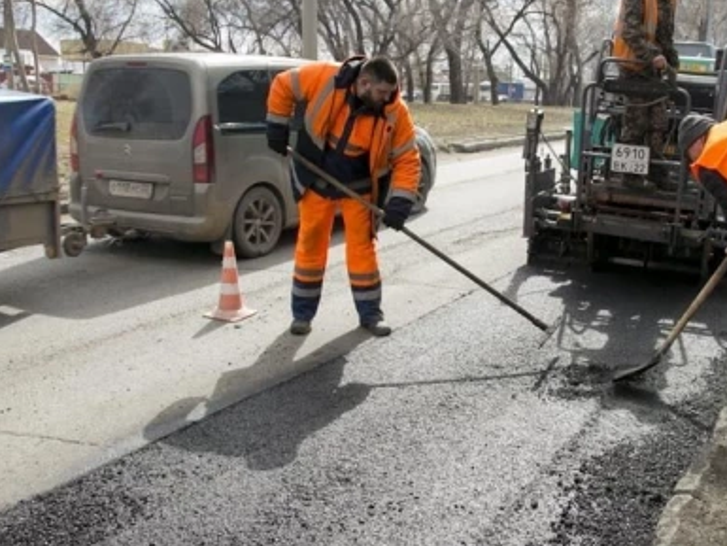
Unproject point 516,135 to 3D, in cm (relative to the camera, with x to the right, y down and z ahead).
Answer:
(404, -364, 2452)

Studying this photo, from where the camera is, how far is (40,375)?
17.2 feet

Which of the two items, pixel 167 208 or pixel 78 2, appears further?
pixel 78 2

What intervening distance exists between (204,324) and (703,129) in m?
3.35

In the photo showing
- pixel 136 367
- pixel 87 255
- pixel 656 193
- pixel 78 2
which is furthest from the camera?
pixel 78 2

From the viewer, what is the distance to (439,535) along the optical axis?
342cm

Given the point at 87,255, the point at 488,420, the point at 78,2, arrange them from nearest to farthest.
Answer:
1. the point at 488,420
2. the point at 87,255
3. the point at 78,2

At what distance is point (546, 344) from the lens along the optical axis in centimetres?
580

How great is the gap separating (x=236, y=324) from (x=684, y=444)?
3.11m

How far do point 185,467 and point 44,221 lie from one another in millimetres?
3230

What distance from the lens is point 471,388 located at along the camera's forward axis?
5.01m

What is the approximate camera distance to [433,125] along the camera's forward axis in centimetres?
2627

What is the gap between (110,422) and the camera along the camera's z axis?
4551mm

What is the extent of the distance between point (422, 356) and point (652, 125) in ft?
9.67

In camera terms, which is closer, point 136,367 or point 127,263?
point 136,367

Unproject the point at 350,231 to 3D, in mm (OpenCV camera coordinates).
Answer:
(-82, -268, 6090)

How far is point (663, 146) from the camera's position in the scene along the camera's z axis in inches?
284

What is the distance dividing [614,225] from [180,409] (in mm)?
3820

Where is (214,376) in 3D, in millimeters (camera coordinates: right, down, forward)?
(-811, 570, 5193)

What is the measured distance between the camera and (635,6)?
699 centimetres

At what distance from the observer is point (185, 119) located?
7.71m

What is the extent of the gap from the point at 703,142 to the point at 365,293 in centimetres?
229

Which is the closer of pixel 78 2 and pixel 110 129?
pixel 110 129
